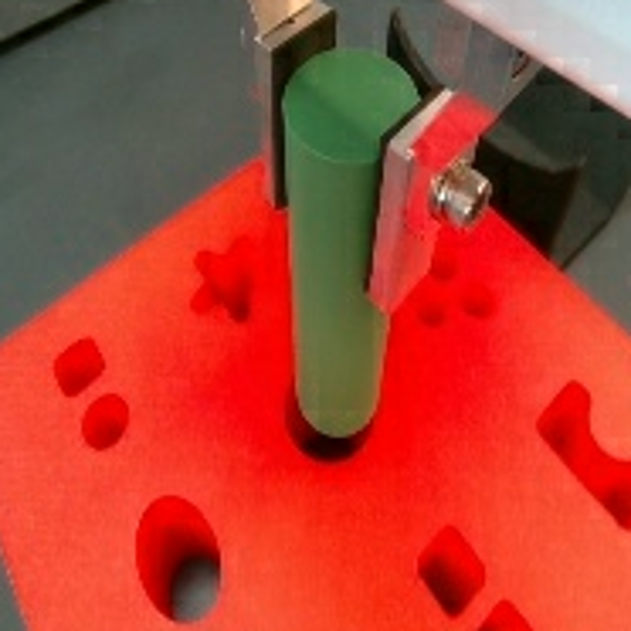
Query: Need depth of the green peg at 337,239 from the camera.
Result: Approximately 128 mm.
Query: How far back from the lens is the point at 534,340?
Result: Approximately 216 mm.
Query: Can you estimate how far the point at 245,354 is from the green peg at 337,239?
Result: Approximately 97 mm.
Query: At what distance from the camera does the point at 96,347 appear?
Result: Approximately 221 mm.
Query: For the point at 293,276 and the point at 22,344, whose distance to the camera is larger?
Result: The point at 22,344.
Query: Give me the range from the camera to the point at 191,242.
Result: Approximately 243 mm.
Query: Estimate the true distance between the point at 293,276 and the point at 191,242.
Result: Approximately 109 mm.
